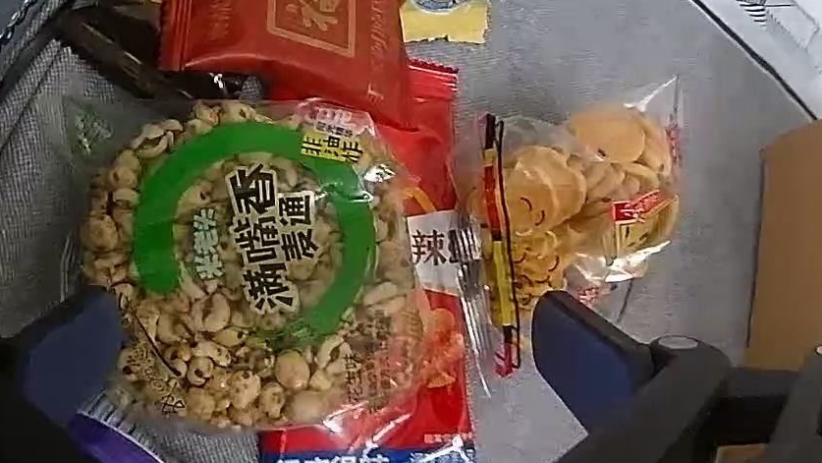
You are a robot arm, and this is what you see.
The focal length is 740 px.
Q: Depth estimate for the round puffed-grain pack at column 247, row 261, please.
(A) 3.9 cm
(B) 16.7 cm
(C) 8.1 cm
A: B
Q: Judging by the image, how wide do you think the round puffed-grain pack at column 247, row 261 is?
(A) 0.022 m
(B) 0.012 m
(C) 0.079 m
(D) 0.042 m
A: C
